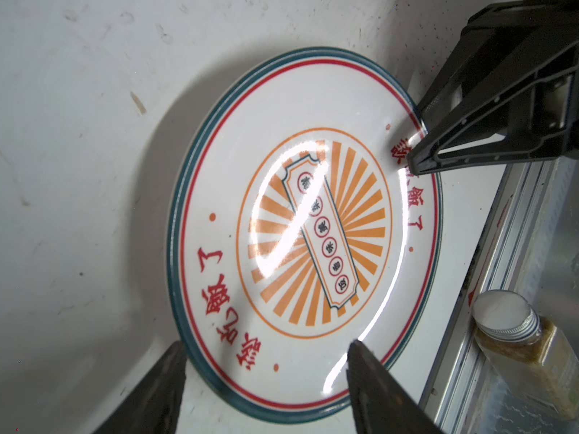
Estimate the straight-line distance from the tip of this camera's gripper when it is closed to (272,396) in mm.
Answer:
40

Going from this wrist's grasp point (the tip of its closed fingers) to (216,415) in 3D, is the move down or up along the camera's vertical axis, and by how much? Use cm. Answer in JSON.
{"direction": "down", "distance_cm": 4.4}

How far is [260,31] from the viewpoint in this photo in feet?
0.375

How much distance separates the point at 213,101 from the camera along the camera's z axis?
10.5cm

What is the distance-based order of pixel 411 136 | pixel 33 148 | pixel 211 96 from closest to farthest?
pixel 33 148, pixel 211 96, pixel 411 136

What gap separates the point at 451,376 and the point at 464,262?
10.2 cm

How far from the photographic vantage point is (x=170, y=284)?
88 mm

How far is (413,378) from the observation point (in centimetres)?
21.8

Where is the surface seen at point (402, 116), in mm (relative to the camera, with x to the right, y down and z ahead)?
(69, -58, 156)

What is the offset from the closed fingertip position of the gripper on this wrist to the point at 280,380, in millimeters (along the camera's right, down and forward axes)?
(5, 27, 29)

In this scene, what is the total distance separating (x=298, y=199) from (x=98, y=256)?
0.300 ft

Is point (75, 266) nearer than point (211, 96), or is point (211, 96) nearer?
point (75, 266)

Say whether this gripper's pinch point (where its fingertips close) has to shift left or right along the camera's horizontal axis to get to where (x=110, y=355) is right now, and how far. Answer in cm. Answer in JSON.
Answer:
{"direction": "left", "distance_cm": 6.2}

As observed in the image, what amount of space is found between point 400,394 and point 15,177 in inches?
5.25

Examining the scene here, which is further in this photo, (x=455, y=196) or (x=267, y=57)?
(x=455, y=196)

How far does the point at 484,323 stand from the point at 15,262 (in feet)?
1.055

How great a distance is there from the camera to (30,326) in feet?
0.256

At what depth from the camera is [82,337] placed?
87 millimetres

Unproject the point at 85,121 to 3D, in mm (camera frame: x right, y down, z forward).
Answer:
(-73, -32, 80)

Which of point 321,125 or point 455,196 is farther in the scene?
point 455,196

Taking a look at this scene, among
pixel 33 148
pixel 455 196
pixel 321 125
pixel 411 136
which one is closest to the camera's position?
pixel 33 148

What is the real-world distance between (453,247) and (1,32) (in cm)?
30.0

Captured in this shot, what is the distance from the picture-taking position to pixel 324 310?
0.468 feet

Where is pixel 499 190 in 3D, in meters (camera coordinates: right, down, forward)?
(0.226, -0.028, 0.288)

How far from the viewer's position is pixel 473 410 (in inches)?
10.77

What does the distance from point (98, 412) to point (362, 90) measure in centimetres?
18.6

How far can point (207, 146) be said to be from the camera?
9.4cm
